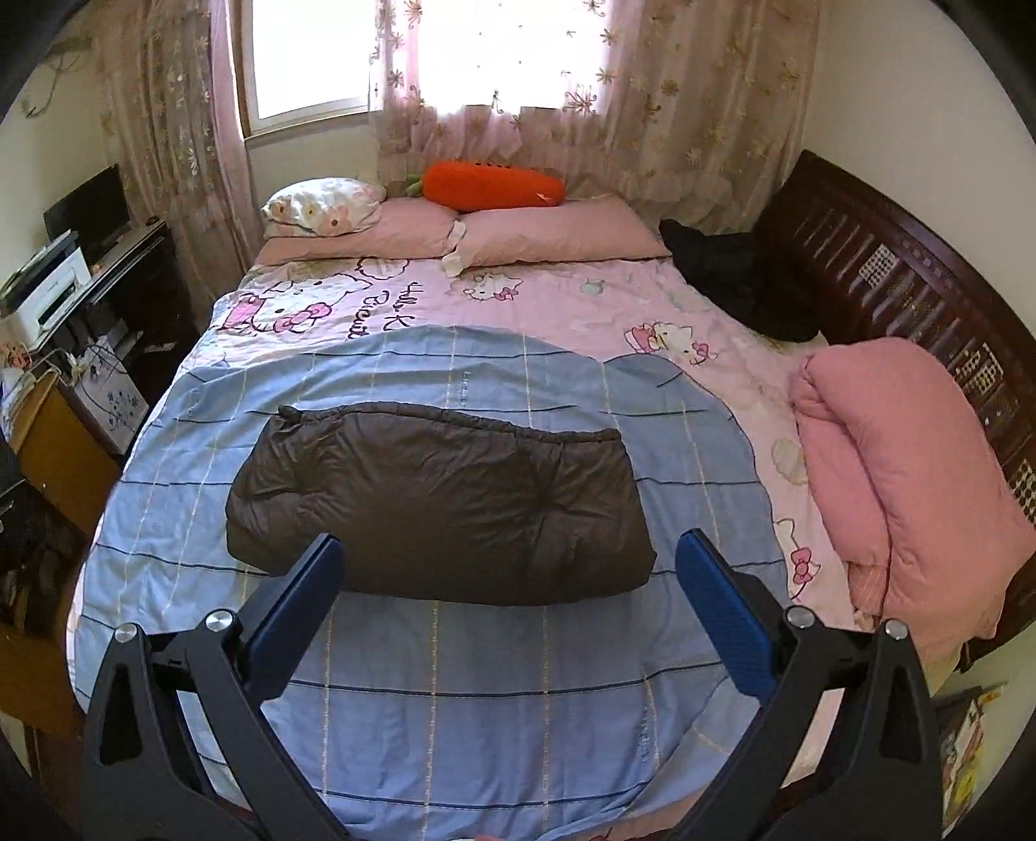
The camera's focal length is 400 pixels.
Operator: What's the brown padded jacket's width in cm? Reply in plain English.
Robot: It's about 24.6 centimetres across.
